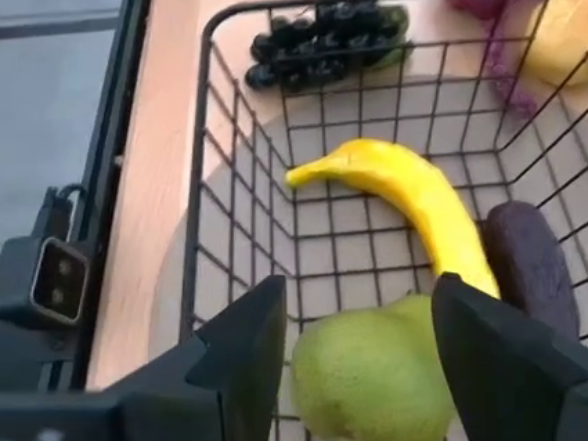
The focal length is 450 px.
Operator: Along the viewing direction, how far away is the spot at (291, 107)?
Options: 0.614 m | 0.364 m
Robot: 0.364 m
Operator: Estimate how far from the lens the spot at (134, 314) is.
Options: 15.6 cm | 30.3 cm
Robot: 30.3 cm
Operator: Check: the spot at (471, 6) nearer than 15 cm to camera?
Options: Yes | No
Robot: No
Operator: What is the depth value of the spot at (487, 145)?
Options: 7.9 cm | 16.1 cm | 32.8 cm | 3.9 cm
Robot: 32.8 cm
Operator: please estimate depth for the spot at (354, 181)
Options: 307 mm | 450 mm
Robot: 307 mm
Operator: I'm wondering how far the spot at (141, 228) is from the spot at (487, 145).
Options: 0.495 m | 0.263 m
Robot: 0.263 m
